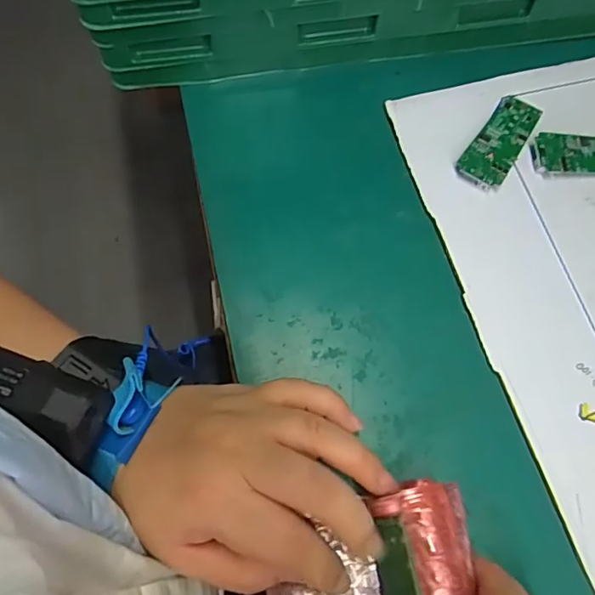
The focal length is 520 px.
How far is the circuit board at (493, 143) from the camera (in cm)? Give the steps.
Opposite edges: (522, 101), (472, 184)
True size ≈ 5.9 cm
Apparent size = sqrt((522 - 472)^2 + (184 - 101)^2) = 97 px
Depth = focal length * true size / apparent size = 520 * 5.9 / 97 = 31.6 cm
